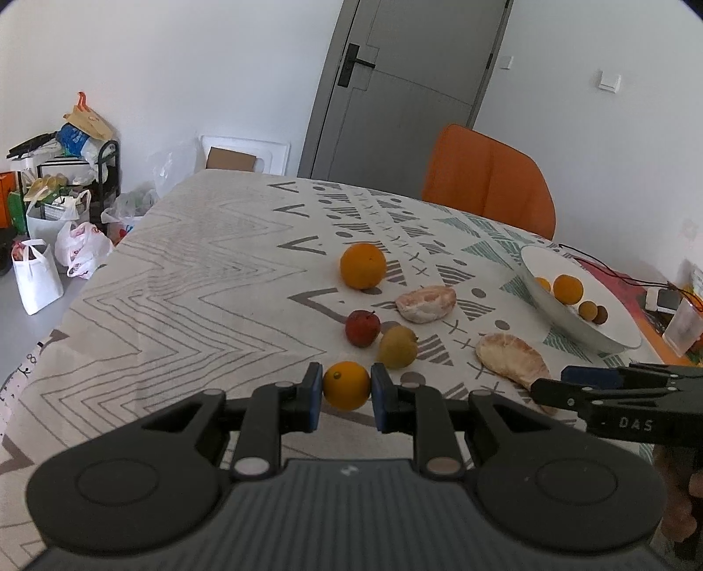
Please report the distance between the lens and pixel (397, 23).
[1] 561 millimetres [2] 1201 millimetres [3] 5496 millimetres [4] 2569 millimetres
[2] 1201 millimetres

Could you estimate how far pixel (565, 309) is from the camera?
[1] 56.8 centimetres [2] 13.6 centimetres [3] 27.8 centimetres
[3] 27.8 centimetres

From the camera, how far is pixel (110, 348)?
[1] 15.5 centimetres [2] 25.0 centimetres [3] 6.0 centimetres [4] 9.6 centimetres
[1] 15.5 centimetres

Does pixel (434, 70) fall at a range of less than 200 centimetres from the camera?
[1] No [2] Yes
[2] Yes

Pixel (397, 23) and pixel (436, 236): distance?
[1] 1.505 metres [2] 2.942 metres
[1] 1.505 metres

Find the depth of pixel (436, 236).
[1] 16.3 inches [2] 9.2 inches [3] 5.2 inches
[1] 16.3 inches

